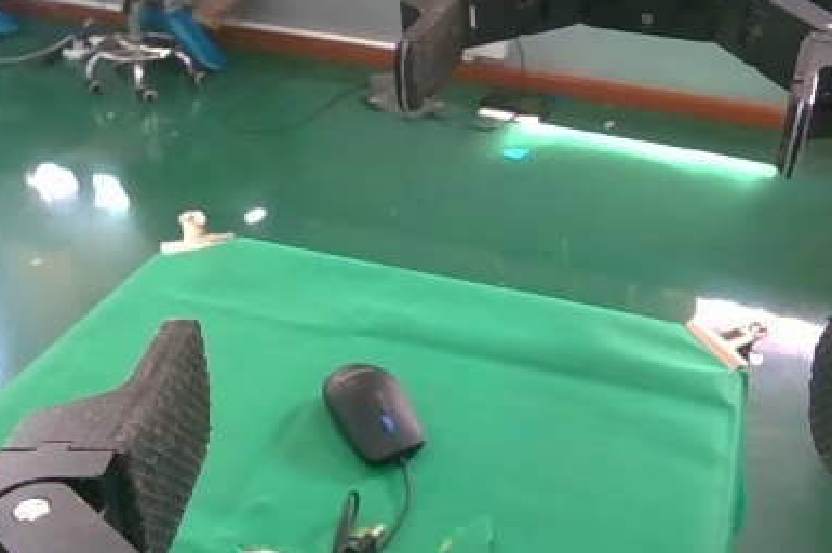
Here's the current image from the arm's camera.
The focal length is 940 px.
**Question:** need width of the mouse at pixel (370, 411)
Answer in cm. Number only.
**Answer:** 6.1

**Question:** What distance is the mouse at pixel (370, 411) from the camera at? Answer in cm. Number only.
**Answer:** 72.9

